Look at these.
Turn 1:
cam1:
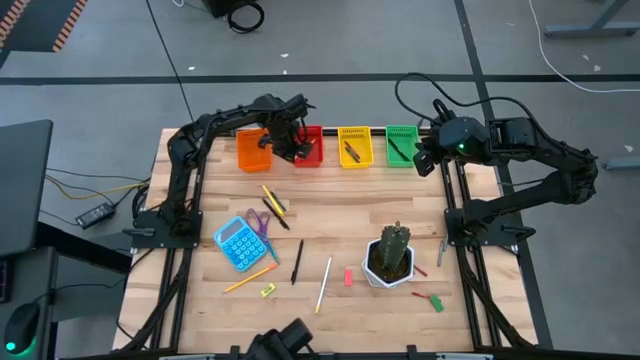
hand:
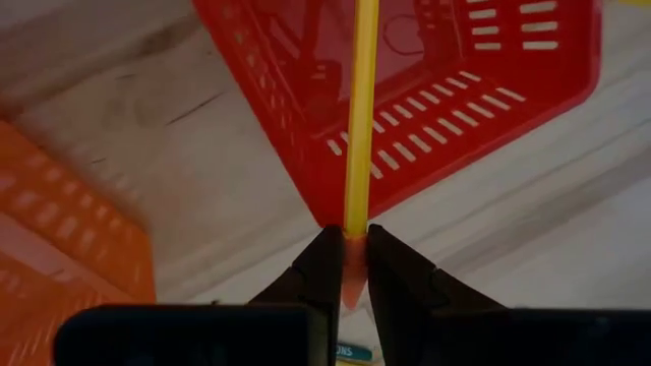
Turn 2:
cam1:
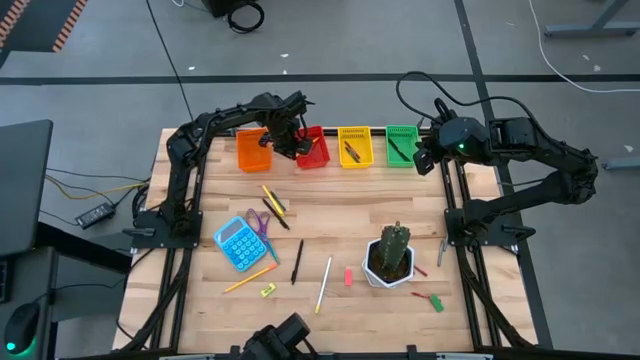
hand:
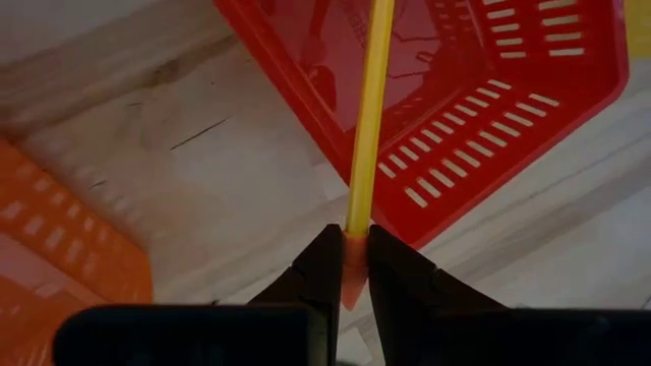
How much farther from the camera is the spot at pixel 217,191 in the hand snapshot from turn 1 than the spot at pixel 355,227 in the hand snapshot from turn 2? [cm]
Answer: 5.8 cm.
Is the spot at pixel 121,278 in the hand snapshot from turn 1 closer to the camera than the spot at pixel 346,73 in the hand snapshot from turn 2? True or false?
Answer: True.
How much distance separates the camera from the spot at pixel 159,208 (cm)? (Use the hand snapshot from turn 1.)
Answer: 15.1 cm.
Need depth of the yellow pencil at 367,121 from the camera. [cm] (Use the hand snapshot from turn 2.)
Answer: 9.5 cm.
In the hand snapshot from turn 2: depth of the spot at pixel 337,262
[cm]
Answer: 7.8 cm.
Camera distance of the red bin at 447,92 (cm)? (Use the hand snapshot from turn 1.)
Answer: 14.4 cm.
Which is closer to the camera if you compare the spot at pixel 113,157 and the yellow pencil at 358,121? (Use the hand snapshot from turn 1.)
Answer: The yellow pencil at 358,121.
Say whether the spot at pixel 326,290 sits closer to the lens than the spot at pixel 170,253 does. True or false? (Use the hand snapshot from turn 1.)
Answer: True.
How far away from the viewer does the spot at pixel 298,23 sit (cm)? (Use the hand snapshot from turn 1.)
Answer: 13.1 cm.
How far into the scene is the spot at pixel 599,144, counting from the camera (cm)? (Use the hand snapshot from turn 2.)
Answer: 22.2 cm.
